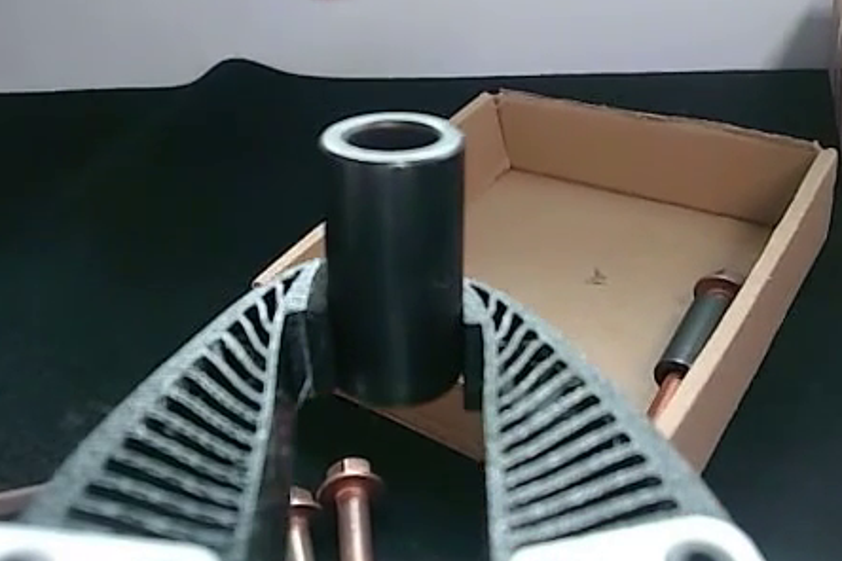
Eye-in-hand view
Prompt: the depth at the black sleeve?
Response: 11.7 centimeters

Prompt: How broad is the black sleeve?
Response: 1.9 centimeters

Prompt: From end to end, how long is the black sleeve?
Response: 4.2 centimeters

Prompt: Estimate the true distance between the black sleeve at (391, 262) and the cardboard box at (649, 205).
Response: 27.5 centimeters

